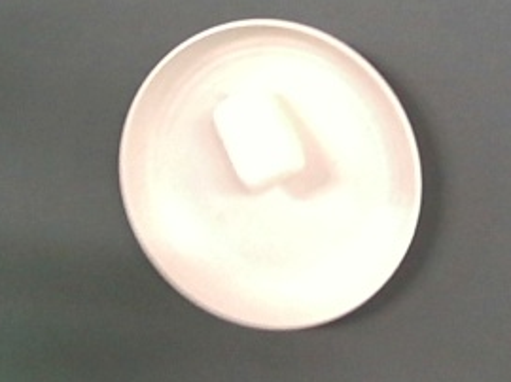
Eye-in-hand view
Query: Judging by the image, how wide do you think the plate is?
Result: around 19.8 centimetres
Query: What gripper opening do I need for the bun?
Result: around 4.8 centimetres
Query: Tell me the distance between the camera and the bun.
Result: around 43.1 centimetres
